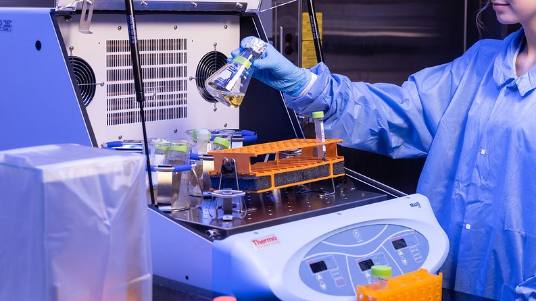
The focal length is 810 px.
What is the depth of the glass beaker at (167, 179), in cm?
160.2
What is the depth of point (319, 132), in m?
1.849
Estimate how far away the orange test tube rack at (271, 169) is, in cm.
167.8
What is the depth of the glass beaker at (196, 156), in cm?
175.3
